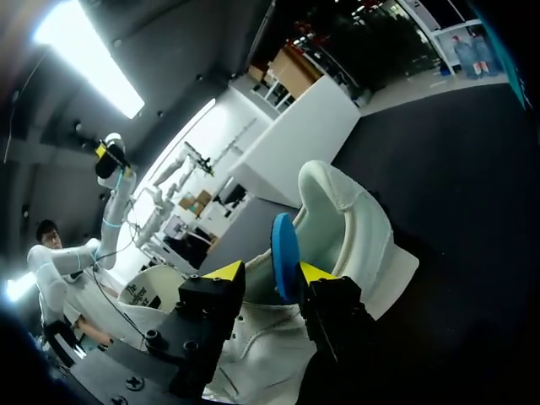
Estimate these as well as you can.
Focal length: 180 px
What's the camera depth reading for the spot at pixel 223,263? Depth: 0.47 meters.
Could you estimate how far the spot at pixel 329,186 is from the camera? I'd estimate 0.10 meters.
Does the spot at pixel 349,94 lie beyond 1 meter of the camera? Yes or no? Yes
